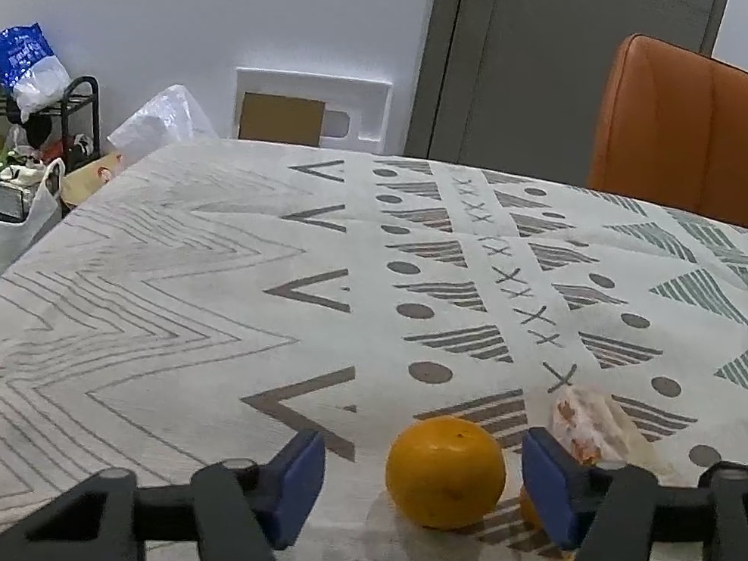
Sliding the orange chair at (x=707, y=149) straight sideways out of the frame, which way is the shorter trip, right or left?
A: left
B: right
B
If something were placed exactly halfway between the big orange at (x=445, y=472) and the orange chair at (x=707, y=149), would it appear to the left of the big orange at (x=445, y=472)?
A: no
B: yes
A
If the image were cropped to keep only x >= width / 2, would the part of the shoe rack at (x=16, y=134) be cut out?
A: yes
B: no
A
